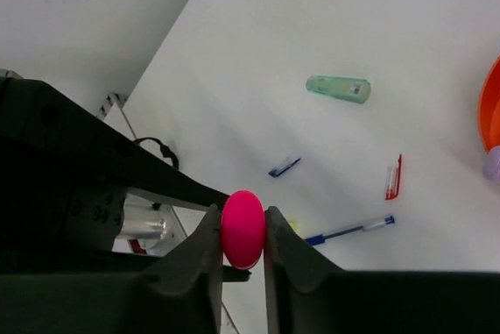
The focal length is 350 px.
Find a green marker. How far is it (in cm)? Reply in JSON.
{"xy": [350, 89], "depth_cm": 40.5}
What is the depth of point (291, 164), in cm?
45.3
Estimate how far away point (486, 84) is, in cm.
24.9
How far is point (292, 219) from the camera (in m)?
0.441
